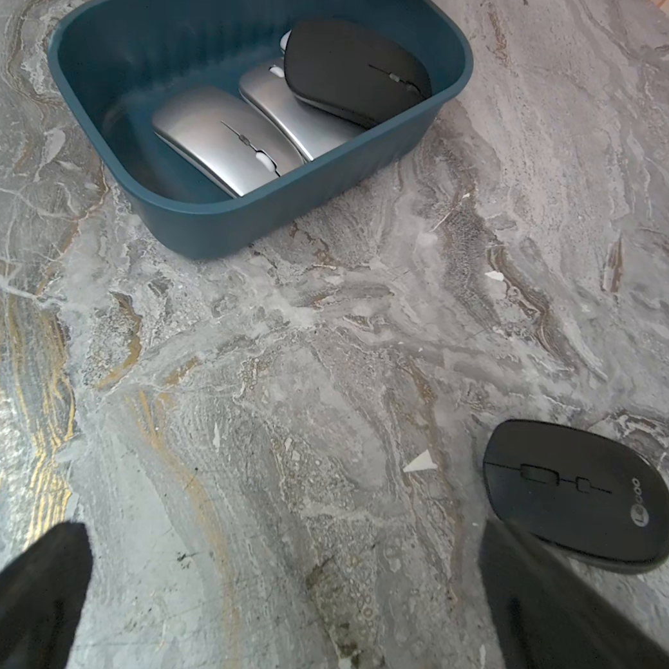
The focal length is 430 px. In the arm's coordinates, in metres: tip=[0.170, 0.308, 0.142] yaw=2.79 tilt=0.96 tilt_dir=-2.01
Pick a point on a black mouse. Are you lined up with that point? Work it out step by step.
Black mouse: pixel (579, 491)
Going straight down, the gripper lands at: (258, 543)
Offset right in the image: about 0.155 m
Offset up in the image: about 0.023 m
Image right, in the arm's axes = (cos(yaw), sin(yaw)) = (cos(2.79), sin(2.79)) = (-0.939, 0.344)
Image up, in the arm's axes = (-sin(yaw), cos(yaw)) = (-0.344, -0.939)
Move = offset right * image right + offset up * image up = 0.155 * (-0.939, 0.344) + 0.023 * (-0.344, -0.939) = (-0.153, 0.032) m
Goal = tip + move = (0.170, 0.308) + (-0.153, 0.032) = (0.017, 0.340) m
Distance to move = sqrt((-0.153)^2 + 0.032^2) = 0.156 m
Lined up (within 0.02 m)? 0.156 >= 0.02, so no
